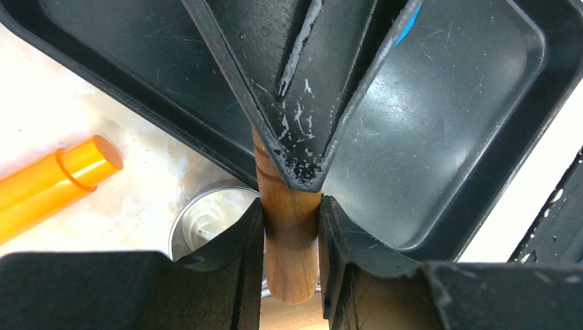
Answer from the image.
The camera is 208 mm above the tabletop.
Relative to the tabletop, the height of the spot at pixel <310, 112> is 119 mm.
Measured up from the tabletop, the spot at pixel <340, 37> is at 128 mm.
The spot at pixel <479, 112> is 0 mm above the tabletop.
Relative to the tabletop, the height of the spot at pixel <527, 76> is 0 mm.
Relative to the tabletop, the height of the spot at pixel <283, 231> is 87 mm.
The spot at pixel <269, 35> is 129 mm above the tabletop.
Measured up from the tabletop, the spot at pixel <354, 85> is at 125 mm.
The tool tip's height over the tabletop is 66 mm.
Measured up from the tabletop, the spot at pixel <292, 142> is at 115 mm.
